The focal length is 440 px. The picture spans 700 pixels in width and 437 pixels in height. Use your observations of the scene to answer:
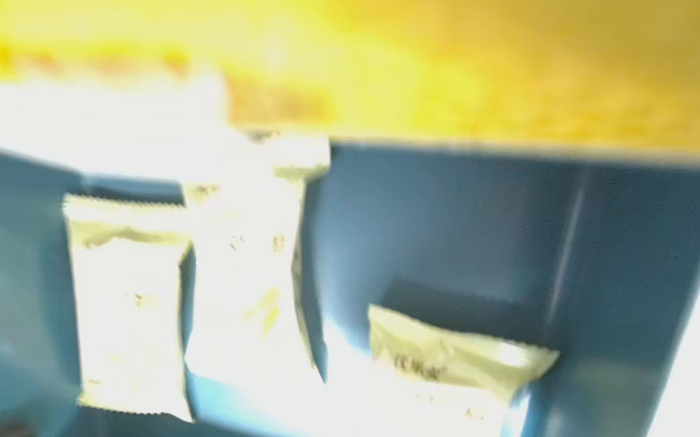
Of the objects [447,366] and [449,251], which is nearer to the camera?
[447,366]

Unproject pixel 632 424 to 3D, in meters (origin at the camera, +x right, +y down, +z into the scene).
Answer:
(0.067, 0.047, 0.117)

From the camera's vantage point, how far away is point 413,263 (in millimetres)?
189

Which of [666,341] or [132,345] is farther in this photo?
[132,345]

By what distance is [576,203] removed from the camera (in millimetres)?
186

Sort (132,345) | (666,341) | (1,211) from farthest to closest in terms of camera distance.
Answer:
1. (132,345)
2. (1,211)
3. (666,341)

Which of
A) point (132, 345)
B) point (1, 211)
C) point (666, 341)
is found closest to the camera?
point (666, 341)

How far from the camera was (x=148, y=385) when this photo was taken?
189 millimetres

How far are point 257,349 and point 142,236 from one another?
0.225ft

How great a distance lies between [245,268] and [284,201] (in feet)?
0.102

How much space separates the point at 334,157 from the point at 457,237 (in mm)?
57

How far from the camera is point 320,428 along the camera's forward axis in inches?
7.71

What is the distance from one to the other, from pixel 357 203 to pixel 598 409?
102mm

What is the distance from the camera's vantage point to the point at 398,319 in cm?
16.9

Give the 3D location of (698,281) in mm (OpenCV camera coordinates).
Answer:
(72, 14, 109)

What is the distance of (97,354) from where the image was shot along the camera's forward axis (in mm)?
186

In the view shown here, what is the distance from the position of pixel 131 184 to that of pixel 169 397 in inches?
3.77

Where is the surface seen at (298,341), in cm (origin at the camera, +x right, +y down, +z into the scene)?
(-2.2, 4.9, 18.2)

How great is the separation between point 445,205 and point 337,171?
0.145ft

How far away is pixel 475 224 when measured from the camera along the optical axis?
0.188 metres

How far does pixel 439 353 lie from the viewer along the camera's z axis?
0.167m

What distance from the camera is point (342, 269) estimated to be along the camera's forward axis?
0.624 feet

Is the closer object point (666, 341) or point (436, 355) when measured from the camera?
point (666, 341)
